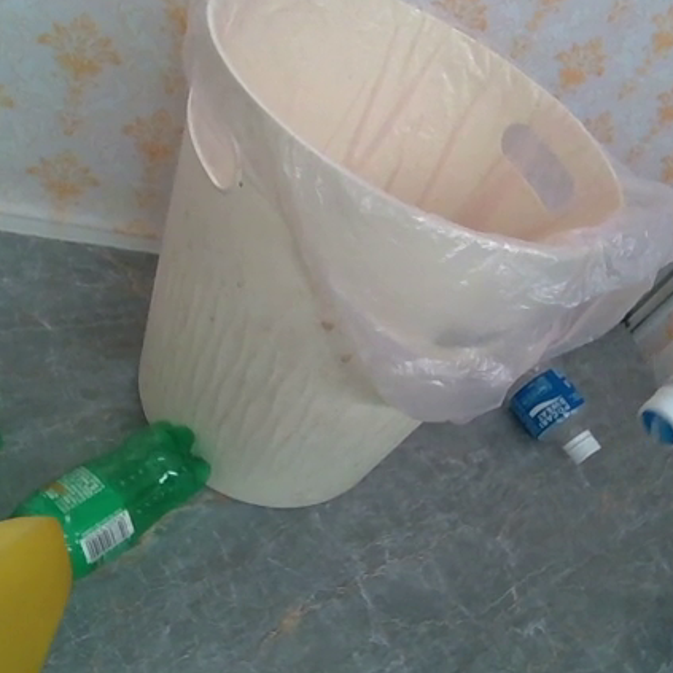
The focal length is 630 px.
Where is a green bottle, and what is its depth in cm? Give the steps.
Pixel: (116, 497)
Edges: (95, 460), (143, 535)
Span in pixels = sqrt((143 - 95)^2 + (535 - 460)^2) = 89 px
Real span: about 5.5 cm
Depth = focal length * real span / span in pixels = 630 * 5.5 / 89 = 38.9 cm
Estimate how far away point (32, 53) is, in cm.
48.1
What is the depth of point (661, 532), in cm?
63.4
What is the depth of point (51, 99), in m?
0.510
